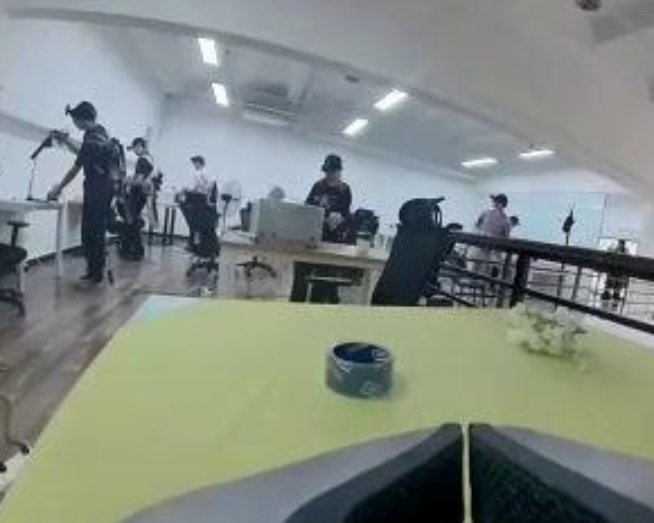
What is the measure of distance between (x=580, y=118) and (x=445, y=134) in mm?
2697

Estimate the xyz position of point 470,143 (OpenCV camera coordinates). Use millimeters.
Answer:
(2377, -2117, 5379)

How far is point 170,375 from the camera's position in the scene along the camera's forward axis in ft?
1.446

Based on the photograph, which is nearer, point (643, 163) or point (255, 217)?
point (255, 217)

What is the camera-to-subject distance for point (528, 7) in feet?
8.470

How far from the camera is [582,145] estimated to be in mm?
2984

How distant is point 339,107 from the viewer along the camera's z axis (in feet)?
19.044

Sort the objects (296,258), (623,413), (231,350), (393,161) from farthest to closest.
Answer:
(393,161), (296,258), (231,350), (623,413)

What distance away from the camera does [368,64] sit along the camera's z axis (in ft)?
8.086

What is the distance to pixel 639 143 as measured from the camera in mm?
3158

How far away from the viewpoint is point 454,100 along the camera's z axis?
262.9 centimetres

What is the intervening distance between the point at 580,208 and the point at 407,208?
4.372m

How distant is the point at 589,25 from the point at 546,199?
2885 mm

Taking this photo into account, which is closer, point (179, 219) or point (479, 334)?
point (479, 334)

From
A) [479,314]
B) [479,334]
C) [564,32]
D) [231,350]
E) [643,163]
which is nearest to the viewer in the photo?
[231,350]

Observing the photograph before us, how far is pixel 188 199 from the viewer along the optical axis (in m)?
4.107

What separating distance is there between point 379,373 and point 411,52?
2838mm

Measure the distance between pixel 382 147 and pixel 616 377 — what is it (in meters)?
5.677

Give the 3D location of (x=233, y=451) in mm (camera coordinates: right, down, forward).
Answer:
(-94, 171, 306)

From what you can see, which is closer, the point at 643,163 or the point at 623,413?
the point at 623,413

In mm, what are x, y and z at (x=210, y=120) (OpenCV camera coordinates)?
(-2181, -2470, 6183)

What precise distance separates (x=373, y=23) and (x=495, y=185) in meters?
4.073

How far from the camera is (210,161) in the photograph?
20.621 feet
